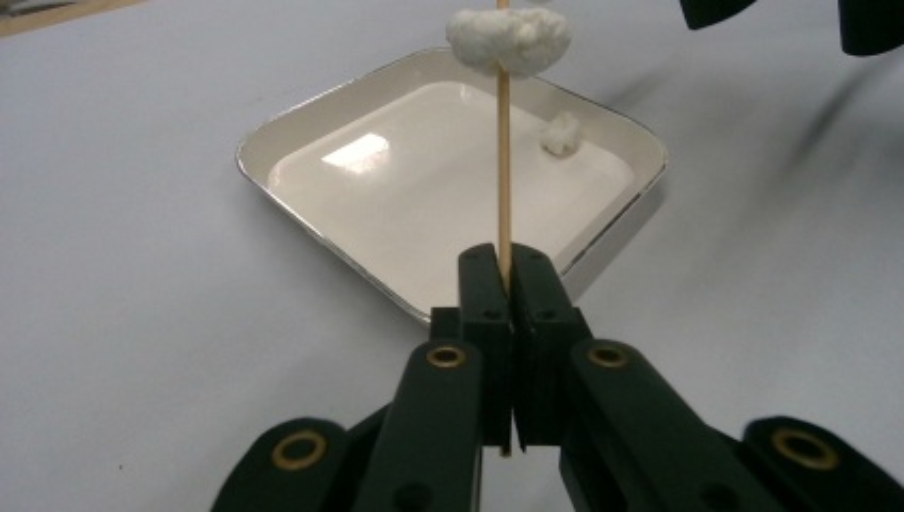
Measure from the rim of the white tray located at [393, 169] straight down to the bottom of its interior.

16 millimeters

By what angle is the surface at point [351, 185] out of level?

1°

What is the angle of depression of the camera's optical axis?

48°

